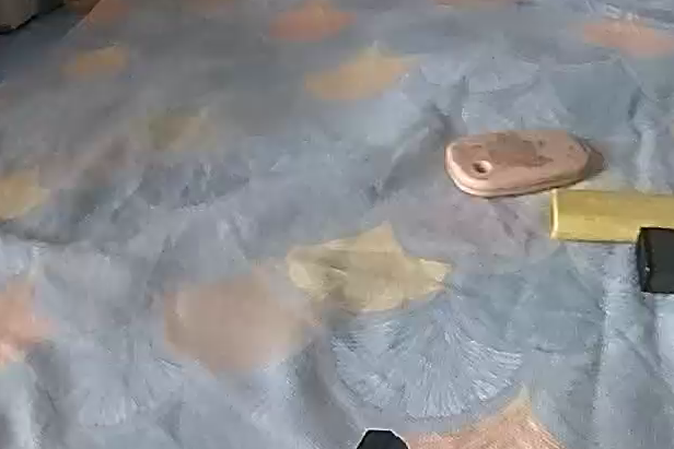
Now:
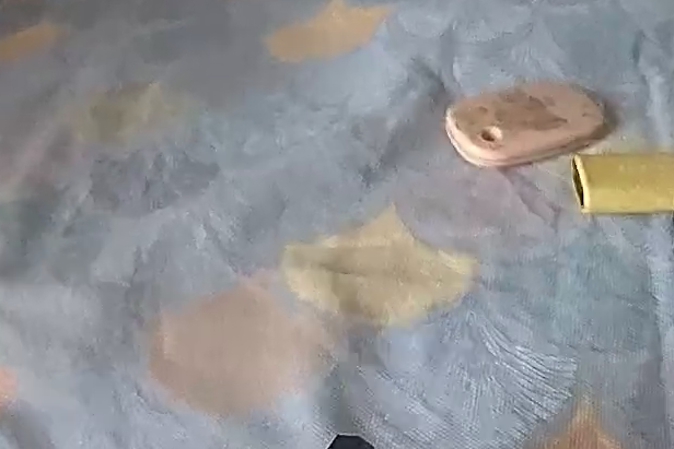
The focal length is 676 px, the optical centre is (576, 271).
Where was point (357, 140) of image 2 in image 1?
[367, 166]
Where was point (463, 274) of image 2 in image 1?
[437, 279]
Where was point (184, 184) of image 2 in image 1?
[218, 190]
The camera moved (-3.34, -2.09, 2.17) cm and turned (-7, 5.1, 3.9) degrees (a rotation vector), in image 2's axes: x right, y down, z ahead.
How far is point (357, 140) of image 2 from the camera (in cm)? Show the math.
In image 1: (367, 166)
Lens distortion: too large to triangulate
Estimated depth ≈ 22.4 cm
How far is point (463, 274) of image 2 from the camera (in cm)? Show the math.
In image 1: (437, 279)
Lens distortion: small
With the camera's turn undone = (437, 279) rotated by (7, -5.1, -3.9) degrees = (370, 207)
Shift in x = 370 − 463 = -93 px
Pixels from centre = 370 − 576 = -206 px
Depth = (focal length × move right − pixels from centre × move ahead) ÷ shift = (676 × (-3.34) − (-206) × 2.17) ÷ (-93) = (-2257.84 − (-447.02)) ÷ (-93) = -1810.82 ÷ (-93) = 19.5 cm
